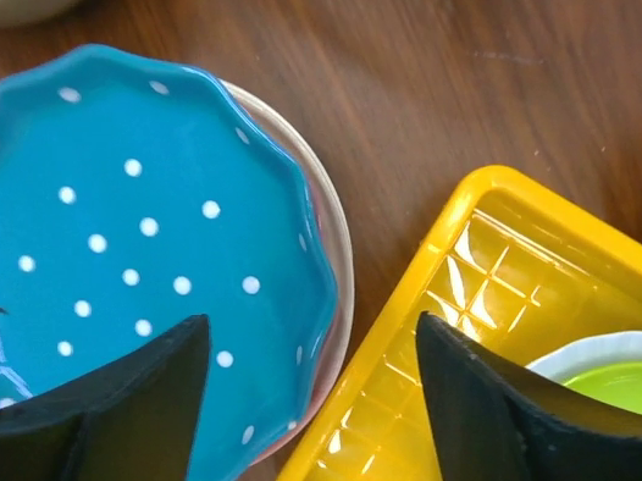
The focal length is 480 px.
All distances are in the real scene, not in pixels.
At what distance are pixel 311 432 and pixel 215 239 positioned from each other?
110mm

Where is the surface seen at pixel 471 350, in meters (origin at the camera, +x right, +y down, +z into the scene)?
(0.034, 0.025, 0.107)

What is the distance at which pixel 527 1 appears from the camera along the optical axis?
28.2 cm

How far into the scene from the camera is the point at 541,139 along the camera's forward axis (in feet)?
0.93

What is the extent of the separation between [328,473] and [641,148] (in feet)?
0.89

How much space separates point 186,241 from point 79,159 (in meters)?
0.06

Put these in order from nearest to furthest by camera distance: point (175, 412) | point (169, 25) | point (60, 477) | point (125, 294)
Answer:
point (60, 477), point (175, 412), point (125, 294), point (169, 25)

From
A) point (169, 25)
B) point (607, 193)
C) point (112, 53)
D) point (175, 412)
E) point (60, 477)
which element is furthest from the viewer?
point (169, 25)

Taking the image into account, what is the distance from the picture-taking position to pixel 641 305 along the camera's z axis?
27.1 cm

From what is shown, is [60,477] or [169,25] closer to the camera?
[60,477]

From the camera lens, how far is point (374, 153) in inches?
11.53

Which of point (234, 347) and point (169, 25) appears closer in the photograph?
point (234, 347)

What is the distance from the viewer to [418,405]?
0.29 m

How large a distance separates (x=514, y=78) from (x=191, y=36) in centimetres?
19.7

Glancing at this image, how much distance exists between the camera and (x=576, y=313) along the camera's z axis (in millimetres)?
280

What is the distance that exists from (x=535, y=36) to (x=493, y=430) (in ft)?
0.87

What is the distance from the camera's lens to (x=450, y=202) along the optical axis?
0.23 metres

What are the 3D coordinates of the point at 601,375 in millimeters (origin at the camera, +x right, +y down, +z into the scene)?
(143, 69, 241)

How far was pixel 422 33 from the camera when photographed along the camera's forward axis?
288 mm

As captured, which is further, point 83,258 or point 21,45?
point 21,45

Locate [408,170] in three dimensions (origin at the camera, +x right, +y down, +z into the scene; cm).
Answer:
(5.2, -4.2, 29.1)

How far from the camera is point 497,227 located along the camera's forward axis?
28.3 cm

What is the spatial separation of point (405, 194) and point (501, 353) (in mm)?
111
